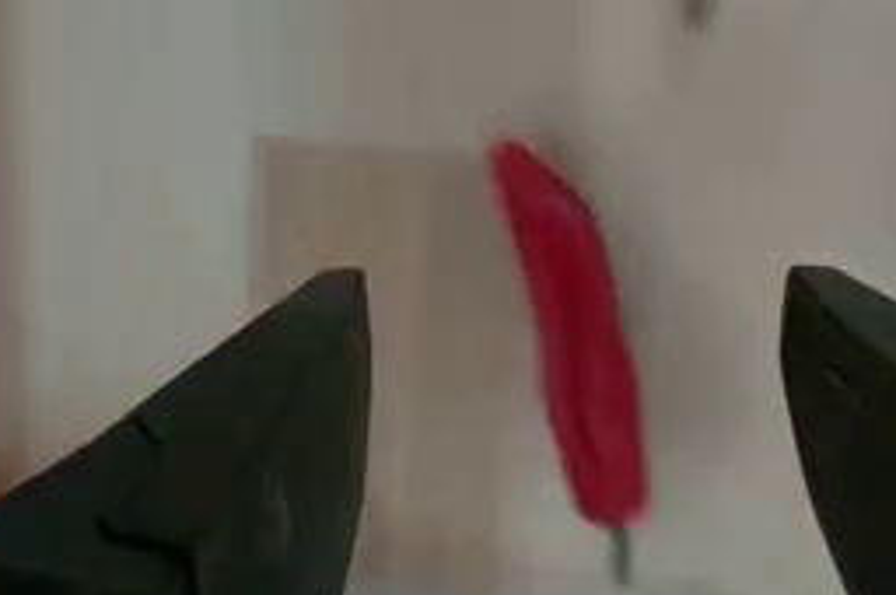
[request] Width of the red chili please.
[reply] About 12 mm.
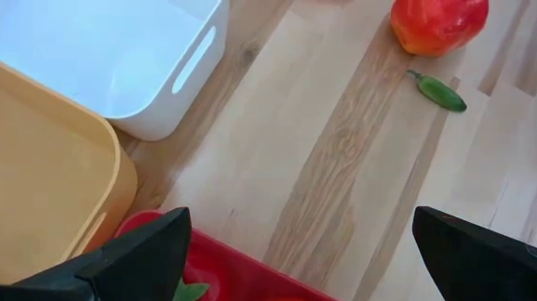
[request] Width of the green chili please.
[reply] About 21 mm.
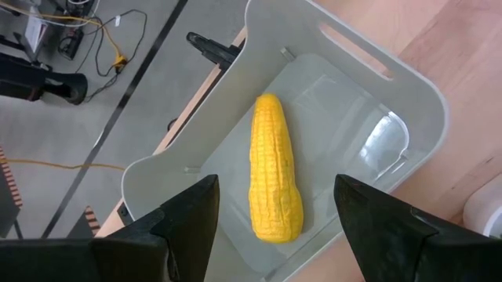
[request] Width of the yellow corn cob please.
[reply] About 36 mm.
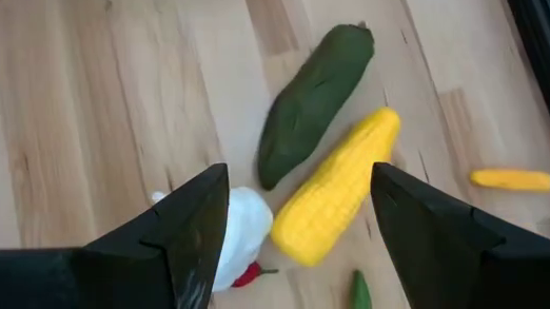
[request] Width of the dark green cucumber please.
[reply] About 39 mm.
